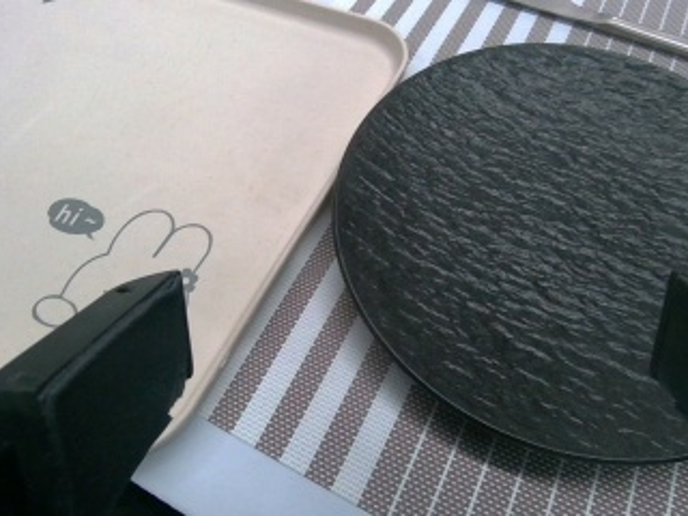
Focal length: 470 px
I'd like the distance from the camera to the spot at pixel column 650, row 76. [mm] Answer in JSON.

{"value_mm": 229}

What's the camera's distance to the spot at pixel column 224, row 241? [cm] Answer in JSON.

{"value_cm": 23}

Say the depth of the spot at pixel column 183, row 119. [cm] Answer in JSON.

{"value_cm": 27}

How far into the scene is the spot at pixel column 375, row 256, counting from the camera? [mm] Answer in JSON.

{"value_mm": 197}

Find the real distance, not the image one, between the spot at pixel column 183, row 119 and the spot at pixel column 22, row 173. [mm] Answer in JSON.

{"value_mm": 87}

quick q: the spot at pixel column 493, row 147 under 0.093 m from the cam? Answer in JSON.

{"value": false}

